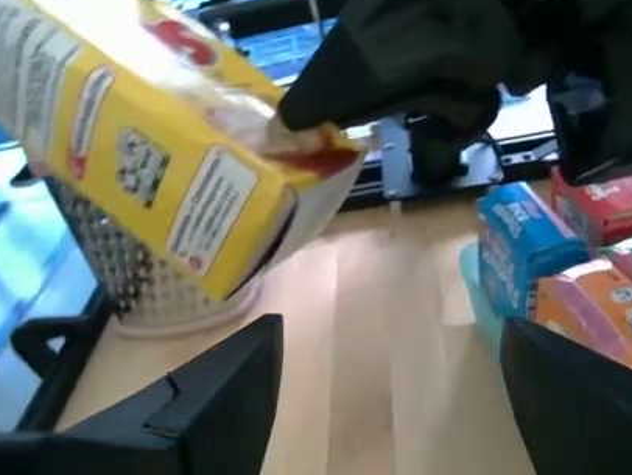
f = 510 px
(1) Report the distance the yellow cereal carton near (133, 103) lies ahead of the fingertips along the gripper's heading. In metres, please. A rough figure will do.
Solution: 0.03 metres.
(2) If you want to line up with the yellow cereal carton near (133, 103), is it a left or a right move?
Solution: Left.
